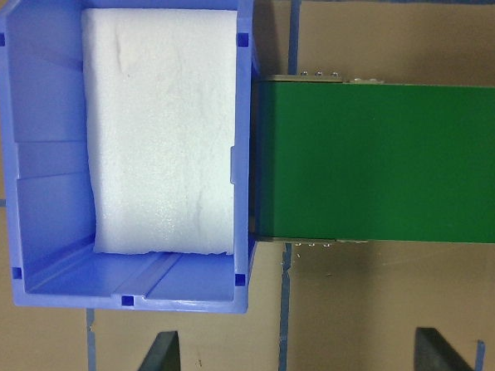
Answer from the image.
> how much the gripper must go left-right, up-down and front-back for touching the foam?
A) left 119 millimetres, then down 170 millimetres, then forward 253 millimetres
B) right 119 millimetres, then up 170 millimetres, then forward 253 millimetres
C) right 119 millimetres, then down 170 millimetres, then forward 253 millimetres
D) left 119 millimetres, then up 170 millimetres, then forward 253 millimetres
D
